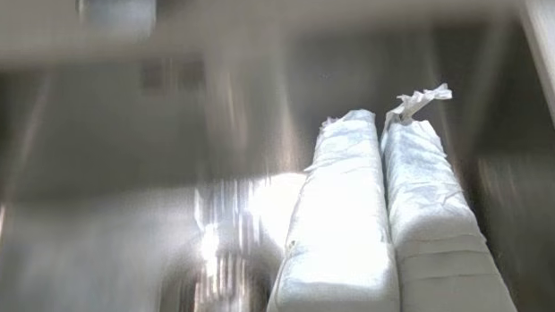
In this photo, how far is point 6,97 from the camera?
460 mm

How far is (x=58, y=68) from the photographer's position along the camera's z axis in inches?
17.39

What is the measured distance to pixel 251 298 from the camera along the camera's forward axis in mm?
522

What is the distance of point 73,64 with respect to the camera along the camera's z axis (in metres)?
0.44

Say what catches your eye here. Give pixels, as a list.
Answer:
- sink (104, 130)

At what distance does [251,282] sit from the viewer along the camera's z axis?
1.731 feet

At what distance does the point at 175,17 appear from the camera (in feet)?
1.44

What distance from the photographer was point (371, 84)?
1.480 ft
